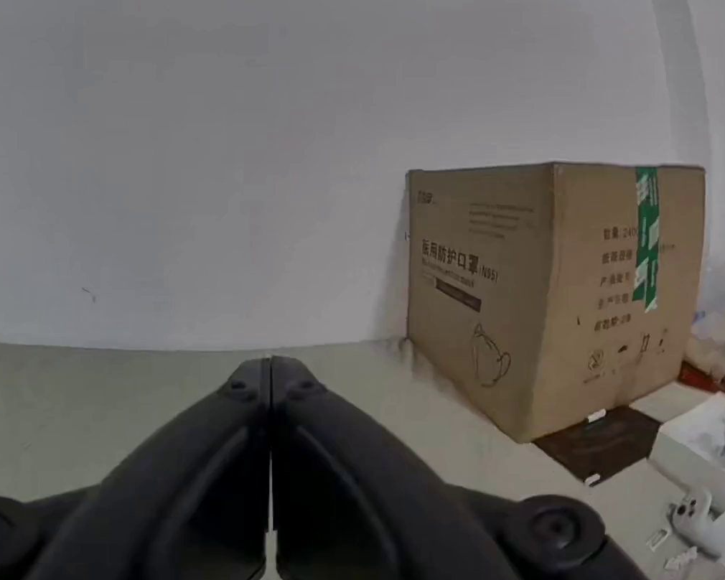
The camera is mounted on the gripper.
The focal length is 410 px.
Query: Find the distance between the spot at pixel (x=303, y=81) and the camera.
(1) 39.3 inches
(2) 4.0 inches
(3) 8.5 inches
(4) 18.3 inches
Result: 1
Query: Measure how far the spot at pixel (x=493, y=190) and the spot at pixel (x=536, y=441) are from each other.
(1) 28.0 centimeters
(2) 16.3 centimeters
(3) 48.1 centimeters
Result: 3
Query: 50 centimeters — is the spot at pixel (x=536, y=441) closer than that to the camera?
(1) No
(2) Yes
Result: 1
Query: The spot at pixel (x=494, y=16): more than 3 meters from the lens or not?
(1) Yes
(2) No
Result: 2
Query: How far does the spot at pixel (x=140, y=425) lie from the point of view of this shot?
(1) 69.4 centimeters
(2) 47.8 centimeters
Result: 1
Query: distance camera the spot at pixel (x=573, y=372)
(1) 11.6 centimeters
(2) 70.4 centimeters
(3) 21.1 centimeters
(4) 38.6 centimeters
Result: 2
